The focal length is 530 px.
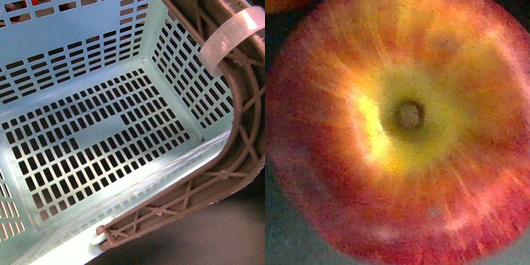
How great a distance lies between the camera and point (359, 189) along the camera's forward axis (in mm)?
115

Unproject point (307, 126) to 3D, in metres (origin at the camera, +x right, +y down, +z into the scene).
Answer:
(-0.020, -0.001, 0.116)

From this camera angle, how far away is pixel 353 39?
11.6 cm

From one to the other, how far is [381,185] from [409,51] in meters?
0.029

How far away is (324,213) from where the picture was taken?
0.119 meters

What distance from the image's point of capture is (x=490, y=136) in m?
0.115

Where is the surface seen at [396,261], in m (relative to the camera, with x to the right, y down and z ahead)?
(0.000, 0.028, 0.119)

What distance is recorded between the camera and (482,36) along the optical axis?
117 millimetres

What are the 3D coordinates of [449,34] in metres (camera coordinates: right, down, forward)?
(0.011, -0.021, 0.116)

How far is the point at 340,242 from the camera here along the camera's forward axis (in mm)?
121

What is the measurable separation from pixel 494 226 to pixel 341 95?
44mm

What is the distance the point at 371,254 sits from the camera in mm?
119

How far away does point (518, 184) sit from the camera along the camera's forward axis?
0.116 meters

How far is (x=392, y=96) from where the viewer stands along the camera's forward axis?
11.6cm

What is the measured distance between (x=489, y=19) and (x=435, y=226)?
4.7 cm
